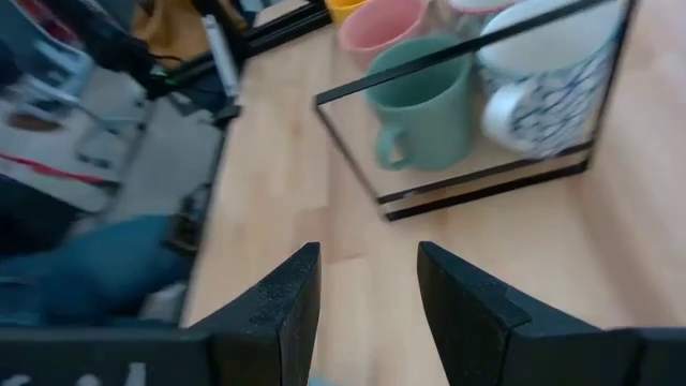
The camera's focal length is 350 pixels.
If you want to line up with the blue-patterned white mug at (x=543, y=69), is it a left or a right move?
I'd say right.
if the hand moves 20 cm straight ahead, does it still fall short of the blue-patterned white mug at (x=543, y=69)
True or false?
False.
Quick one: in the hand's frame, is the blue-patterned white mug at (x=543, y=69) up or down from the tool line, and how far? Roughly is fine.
Moving 5 cm up aligns it.
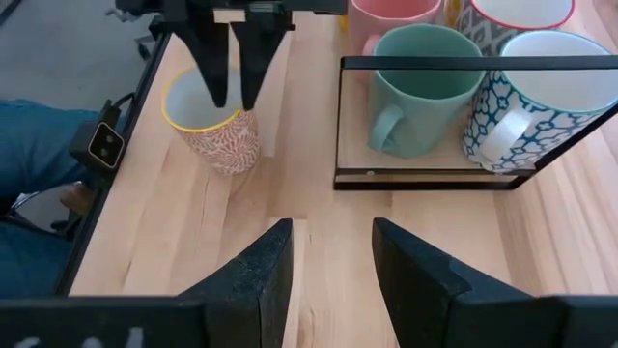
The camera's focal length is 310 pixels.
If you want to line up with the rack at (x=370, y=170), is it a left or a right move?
I'd say right.
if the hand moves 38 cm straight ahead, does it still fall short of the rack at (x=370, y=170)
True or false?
False.
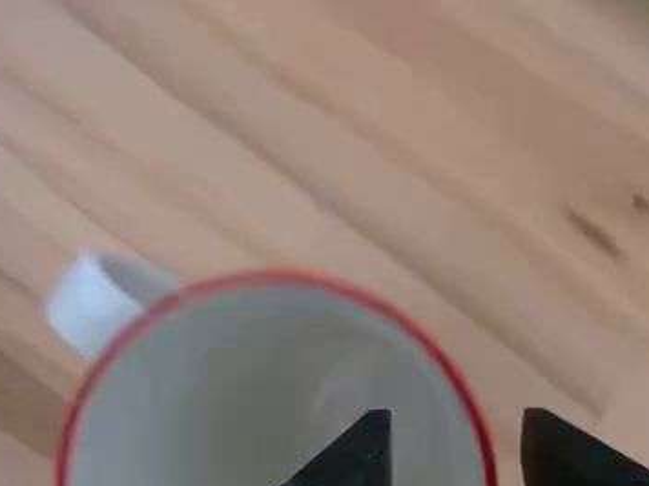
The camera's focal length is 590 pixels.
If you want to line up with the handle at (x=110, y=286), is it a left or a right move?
I'd say left.
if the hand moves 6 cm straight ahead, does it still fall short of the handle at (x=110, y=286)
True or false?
True.
